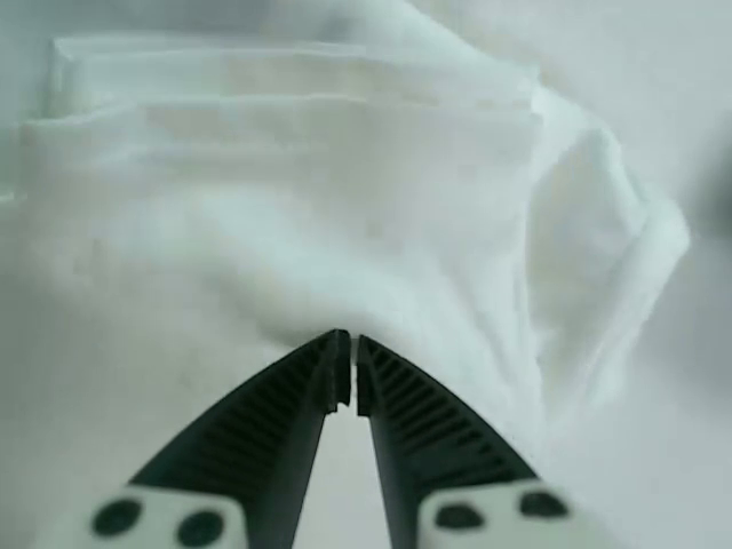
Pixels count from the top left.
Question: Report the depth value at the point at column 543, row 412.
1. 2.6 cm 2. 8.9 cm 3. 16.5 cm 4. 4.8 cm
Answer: 3

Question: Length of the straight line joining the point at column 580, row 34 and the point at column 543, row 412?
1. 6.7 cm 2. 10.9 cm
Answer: 2

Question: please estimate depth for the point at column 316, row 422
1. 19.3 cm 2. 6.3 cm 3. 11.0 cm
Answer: 3

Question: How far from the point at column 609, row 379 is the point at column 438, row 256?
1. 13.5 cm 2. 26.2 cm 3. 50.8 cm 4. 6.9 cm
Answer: 4

